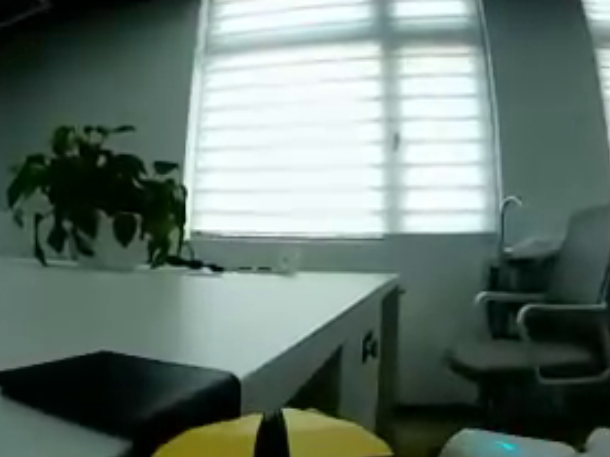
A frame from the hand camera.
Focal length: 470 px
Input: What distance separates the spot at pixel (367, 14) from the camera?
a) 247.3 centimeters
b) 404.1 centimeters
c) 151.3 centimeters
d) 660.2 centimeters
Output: a)
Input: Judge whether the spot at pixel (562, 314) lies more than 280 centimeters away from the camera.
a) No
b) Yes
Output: a)
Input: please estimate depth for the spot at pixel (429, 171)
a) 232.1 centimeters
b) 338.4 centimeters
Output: a)
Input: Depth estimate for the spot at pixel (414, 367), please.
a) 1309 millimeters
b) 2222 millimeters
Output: b)
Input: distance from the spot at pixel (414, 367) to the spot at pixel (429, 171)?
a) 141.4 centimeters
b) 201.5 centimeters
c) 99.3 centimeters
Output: c)
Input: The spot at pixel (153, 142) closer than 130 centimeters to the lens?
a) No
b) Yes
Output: a)
